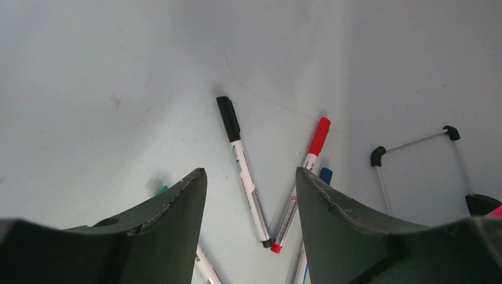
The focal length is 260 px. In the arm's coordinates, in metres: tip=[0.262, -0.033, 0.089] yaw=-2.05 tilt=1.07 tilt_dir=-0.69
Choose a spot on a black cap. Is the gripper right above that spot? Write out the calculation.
Black cap: pixel (225, 106)
Going straight down, the gripper lands at: (218, 177)
Offset right in the picture ≈ 0.004 m
Offset up in the picture ≈ 0.063 m
Picture right, in the arm's axes = (cos(yaw), sin(yaw)) = (cos(-2.05), sin(-2.05)) = (-0.461, -0.887)
Picture up, in the arm's axes = (-sin(yaw), cos(yaw)) = (0.887, -0.461)
Move = offset right × picture right + offset up × picture up = 0.004 × (-0.461, -0.887) + 0.063 × (0.887, -0.461) = (0.054, -0.033) m
New position = tip + move = (0.262, -0.033) + (0.054, -0.033) = (0.316, -0.066) m
Distance to move = √(0.054² + (-0.033)²) = 0.063 m
Lined up (within 0.02 m)? 0.063 ≥ 0.02, so no
